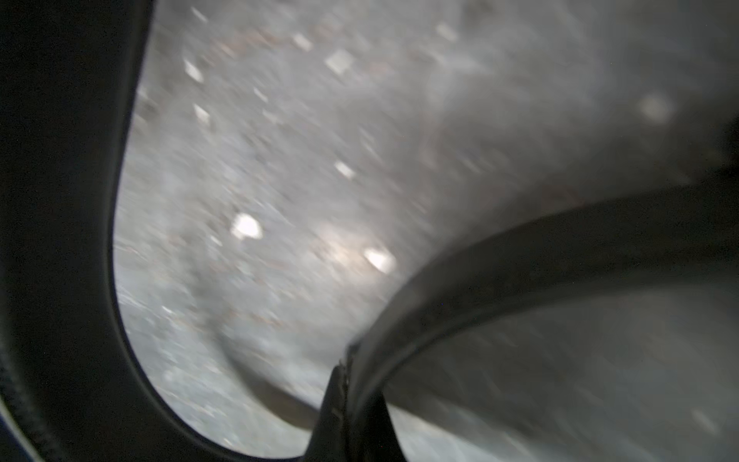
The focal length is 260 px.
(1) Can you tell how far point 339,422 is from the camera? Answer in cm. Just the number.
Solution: 6.5
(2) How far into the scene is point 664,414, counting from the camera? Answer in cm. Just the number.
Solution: 6.4
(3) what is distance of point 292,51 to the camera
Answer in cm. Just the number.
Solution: 7.2
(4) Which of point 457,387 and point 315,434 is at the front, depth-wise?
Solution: point 315,434
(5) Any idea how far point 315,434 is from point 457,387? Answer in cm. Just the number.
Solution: 4.8
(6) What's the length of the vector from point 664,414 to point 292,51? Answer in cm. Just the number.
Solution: 13.0
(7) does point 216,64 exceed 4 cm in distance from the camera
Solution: yes
